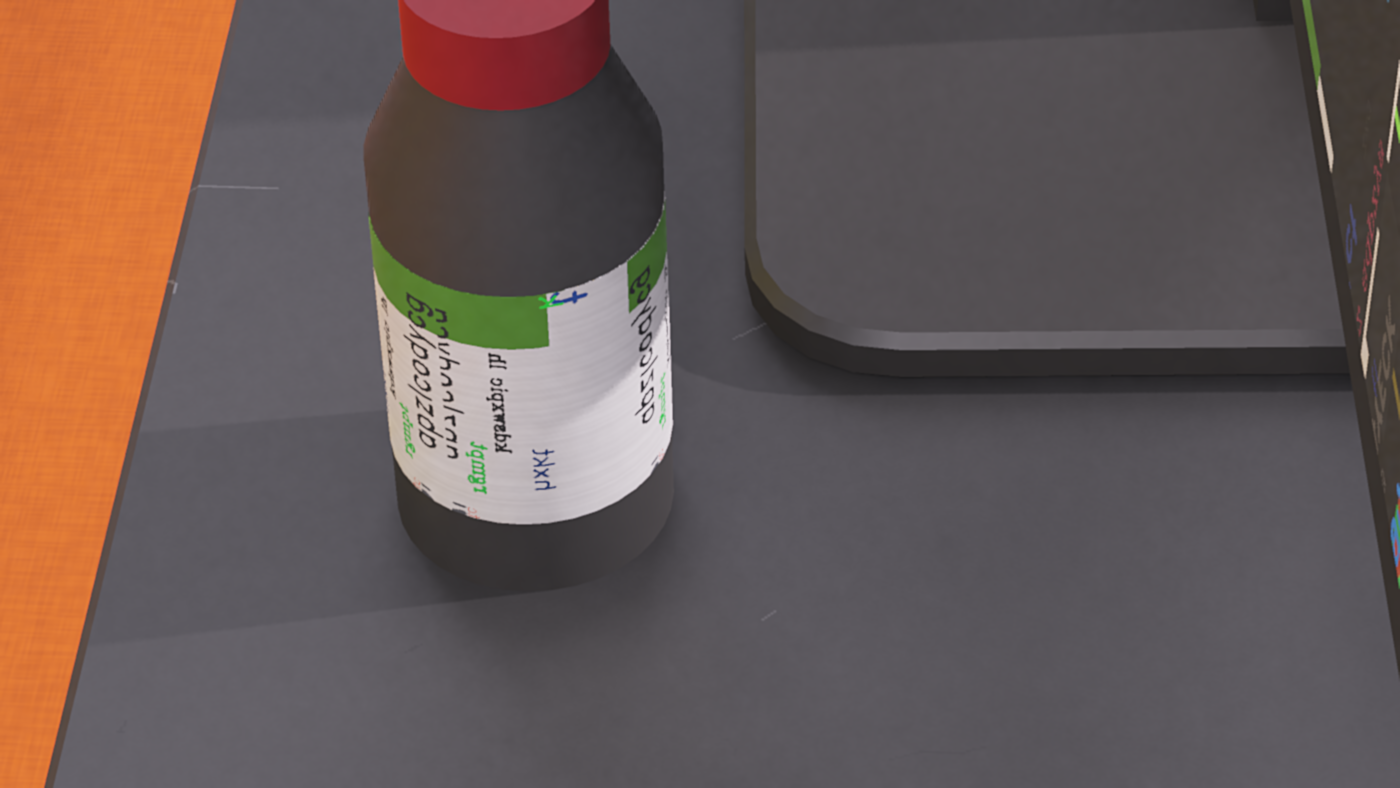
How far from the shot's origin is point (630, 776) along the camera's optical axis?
0.596 meters

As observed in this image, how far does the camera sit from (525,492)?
0.608 meters

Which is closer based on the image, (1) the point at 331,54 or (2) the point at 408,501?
(2) the point at 408,501

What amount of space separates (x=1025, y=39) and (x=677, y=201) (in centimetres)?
6.9

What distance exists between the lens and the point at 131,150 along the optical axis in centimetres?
184.7

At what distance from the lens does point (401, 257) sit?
585 millimetres

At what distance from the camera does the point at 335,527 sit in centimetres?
63.4

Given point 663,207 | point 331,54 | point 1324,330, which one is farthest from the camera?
point 331,54

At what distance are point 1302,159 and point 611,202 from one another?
0.507ft

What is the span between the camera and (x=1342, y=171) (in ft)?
1.750

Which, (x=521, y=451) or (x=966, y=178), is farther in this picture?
(x=966, y=178)

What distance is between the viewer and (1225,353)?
2.134 feet

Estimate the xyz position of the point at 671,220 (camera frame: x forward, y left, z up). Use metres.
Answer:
(0.687, 0.005, 0.030)

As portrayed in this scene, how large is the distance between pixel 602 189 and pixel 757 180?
0.346 feet

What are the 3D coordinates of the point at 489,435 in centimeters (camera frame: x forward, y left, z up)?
(60.1, 3.2, -0.6)

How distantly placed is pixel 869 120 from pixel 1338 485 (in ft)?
0.356

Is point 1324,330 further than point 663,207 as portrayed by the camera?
Yes

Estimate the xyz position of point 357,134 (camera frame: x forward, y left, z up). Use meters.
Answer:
(0.705, 0.060, 0.046)

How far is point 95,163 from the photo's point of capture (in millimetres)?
1841

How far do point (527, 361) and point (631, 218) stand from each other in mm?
27

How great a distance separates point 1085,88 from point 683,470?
10.9 centimetres

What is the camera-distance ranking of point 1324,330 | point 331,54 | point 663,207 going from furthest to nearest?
point 331,54 > point 1324,330 > point 663,207

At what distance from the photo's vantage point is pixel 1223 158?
0.681m
